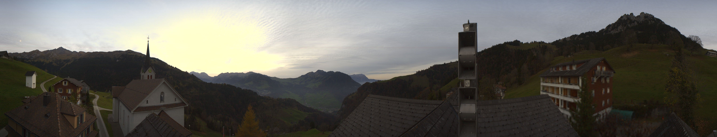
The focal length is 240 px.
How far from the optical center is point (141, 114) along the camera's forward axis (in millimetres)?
33281

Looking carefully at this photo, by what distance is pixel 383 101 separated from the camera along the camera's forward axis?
9016mm

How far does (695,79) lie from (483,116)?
1952 inches

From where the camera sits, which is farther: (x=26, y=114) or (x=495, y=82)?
(x=495, y=82)

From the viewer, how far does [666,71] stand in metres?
50.9

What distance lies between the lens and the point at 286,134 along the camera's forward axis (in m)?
63.8

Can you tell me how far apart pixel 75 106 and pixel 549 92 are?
212 ft

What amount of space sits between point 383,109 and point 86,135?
36.2 metres

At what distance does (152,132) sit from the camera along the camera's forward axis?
549cm

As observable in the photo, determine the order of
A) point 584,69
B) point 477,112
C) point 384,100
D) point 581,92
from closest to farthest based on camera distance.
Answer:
point 477,112 → point 384,100 → point 581,92 → point 584,69

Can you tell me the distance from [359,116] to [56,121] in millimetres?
32787

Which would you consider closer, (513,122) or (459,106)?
(459,106)

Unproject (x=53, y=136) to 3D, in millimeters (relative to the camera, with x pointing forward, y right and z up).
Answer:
(22453, -27928, -6182)

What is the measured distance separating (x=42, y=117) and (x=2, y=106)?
67.9 ft

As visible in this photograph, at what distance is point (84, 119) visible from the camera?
2662 centimetres

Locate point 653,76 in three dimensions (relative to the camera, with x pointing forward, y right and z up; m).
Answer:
(50.97, 61.37, -1.71)

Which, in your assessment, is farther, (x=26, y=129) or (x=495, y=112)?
(x=26, y=129)

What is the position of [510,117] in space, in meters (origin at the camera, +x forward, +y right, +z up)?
(7.00, 4.34, -1.40)

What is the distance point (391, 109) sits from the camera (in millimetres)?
8172

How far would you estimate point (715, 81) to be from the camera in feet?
154

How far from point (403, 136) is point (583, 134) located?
12.3 m

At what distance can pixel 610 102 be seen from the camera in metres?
37.5

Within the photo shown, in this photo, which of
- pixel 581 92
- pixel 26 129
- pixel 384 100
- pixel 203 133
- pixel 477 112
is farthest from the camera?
pixel 203 133
